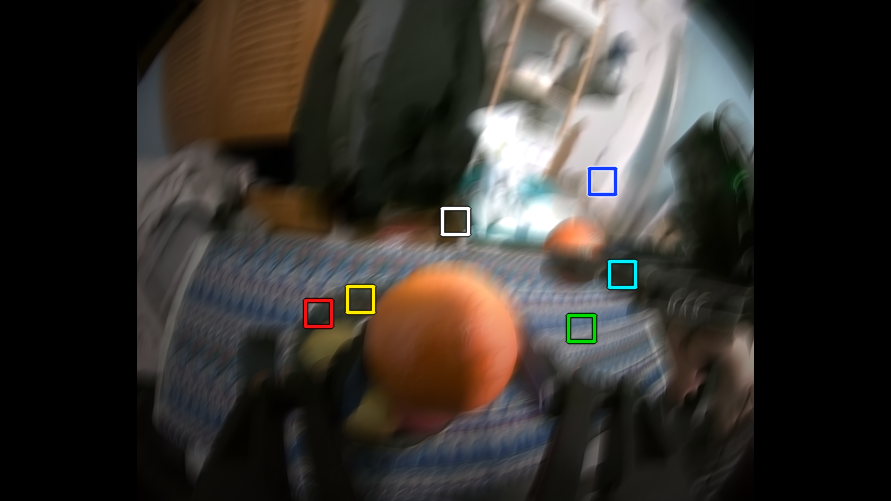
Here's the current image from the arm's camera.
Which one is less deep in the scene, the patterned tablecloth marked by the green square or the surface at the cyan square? The surface at the cyan square
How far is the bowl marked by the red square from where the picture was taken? Roughly 11.7 inches
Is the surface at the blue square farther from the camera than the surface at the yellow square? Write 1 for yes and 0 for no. 1
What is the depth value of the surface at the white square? Roughly 27.0 inches
